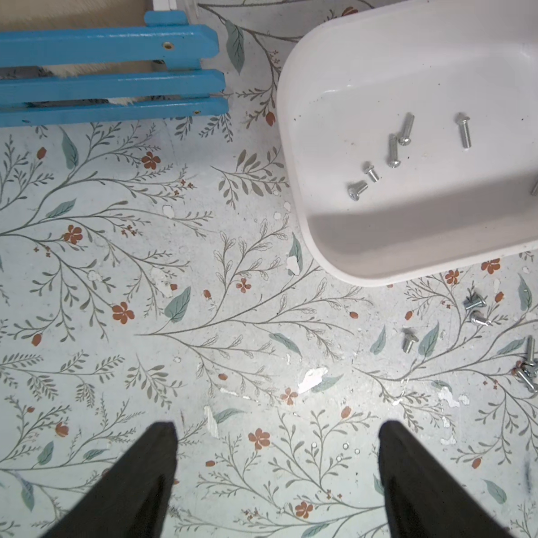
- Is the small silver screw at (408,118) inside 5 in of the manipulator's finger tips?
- No
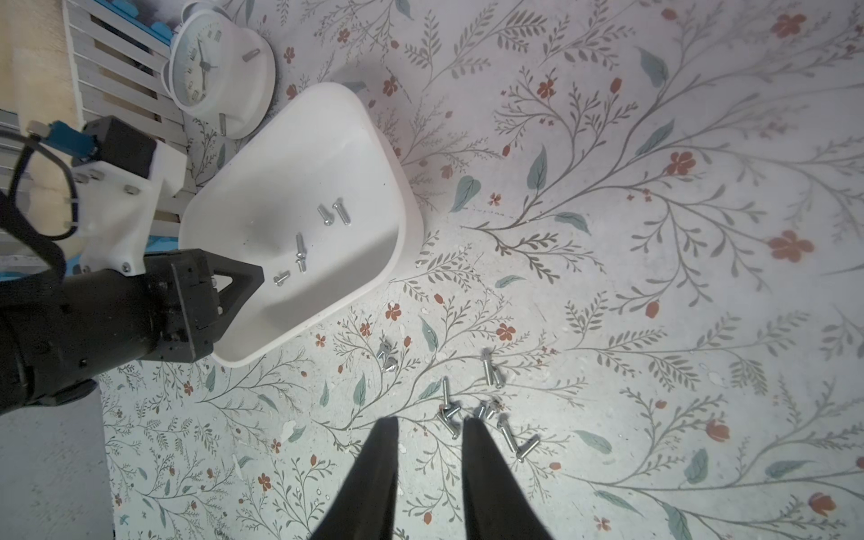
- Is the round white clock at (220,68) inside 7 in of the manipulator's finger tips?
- No
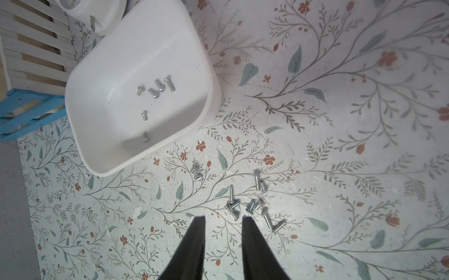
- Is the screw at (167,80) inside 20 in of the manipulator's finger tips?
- Yes
